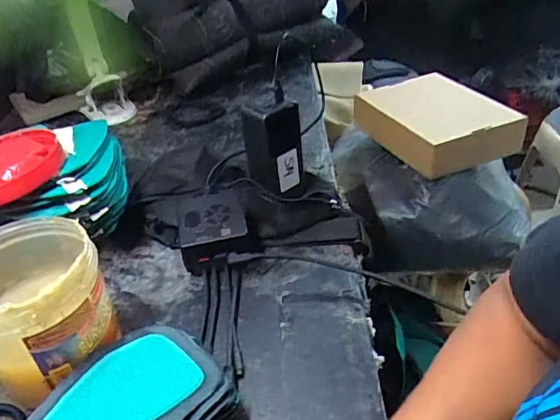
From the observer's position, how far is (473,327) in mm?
377

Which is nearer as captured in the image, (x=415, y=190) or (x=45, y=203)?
(x=45, y=203)

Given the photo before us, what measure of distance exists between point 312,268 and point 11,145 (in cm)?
34.7

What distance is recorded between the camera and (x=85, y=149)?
557 mm

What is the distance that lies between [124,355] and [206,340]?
0.288ft

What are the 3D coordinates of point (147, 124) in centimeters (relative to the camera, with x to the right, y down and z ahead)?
(-23.7, -15.3, 87.5)

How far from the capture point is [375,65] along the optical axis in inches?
53.18

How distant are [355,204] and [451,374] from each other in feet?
2.075

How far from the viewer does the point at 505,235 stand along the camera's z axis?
2.978ft

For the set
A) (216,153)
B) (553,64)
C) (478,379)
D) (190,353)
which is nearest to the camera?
(478,379)

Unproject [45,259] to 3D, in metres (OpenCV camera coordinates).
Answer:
(-0.226, 0.048, 0.467)

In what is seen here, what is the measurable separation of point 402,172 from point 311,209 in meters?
0.418

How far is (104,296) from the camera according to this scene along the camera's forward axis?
43.3cm

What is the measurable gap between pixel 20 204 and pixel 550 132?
112.4cm

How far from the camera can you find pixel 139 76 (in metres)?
0.960

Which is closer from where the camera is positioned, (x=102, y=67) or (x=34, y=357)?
(x=34, y=357)

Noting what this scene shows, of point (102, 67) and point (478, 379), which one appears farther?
point (102, 67)

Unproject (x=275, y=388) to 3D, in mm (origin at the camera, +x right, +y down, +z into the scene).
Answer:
(-4, 152, 424)

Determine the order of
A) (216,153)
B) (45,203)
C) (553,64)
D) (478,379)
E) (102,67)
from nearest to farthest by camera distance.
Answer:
(478,379) < (45,203) < (216,153) < (102,67) < (553,64)

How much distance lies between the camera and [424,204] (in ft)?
3.026

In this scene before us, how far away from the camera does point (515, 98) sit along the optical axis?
1637 millimetres

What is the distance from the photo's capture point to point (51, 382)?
0.398 m

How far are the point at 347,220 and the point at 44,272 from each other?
329 millimetres
